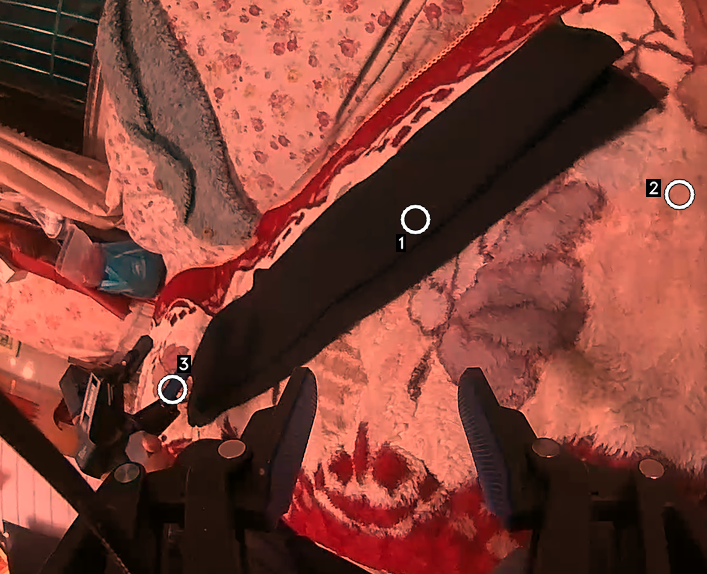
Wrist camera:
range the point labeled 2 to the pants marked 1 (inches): 6.1
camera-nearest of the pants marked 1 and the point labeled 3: pants marked 1
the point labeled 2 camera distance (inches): 4.1
